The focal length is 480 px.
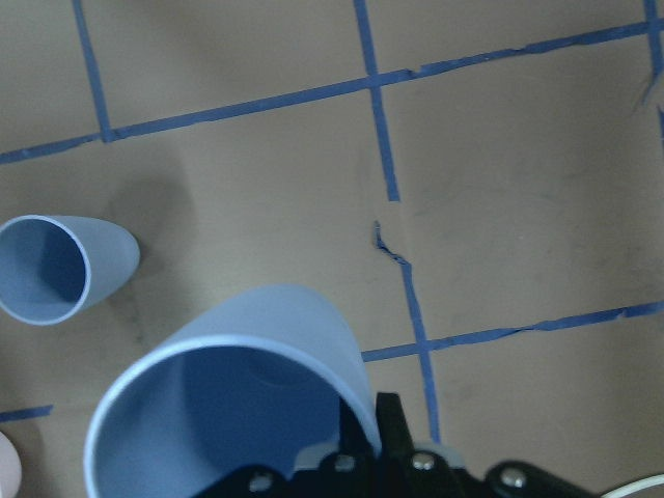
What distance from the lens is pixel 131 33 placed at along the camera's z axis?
41.8 centimetres

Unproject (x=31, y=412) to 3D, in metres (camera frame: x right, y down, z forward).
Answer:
(-0.295, 0.160, 0.458)

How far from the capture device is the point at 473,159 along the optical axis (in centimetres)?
41.7

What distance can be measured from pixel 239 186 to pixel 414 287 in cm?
18.1

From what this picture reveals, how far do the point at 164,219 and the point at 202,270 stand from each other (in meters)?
0.057

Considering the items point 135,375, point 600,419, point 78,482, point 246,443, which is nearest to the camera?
point 135,375

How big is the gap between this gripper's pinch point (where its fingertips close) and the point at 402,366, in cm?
28.7

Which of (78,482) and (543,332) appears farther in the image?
(78,482)

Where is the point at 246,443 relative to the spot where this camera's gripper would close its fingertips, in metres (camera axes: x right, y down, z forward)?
(-0.047, 0.018, 0.030)

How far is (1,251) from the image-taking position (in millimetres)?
332

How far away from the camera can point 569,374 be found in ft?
1.417

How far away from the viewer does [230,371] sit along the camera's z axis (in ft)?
0.686

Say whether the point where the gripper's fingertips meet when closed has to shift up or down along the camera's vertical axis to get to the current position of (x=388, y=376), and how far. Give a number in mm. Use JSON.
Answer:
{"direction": "down", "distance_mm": 60}

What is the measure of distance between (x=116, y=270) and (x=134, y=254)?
0.130 ft

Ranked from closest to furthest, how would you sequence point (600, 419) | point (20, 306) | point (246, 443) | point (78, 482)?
point (246, 443), point (20, 306), point (600, 419), point (78, 482)

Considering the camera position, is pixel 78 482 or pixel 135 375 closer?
pixel 135 375

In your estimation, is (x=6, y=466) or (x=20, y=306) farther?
(x=6, y=466)

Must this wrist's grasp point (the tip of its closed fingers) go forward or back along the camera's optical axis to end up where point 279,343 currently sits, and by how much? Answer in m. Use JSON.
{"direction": "back", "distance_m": 0.027}

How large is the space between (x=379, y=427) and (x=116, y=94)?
40.0 centimetres

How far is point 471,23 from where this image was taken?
1.329 feet

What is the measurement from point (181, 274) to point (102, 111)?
161 millimetres

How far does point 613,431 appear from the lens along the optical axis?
0.435 m

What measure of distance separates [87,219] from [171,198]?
0.077 m

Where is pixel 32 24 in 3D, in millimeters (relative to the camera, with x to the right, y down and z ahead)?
(-271, -196, 421)

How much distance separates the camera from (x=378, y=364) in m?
0.439

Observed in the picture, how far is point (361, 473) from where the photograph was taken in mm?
109

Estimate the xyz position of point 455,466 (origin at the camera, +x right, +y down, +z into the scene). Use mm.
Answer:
(29, 54, 117)
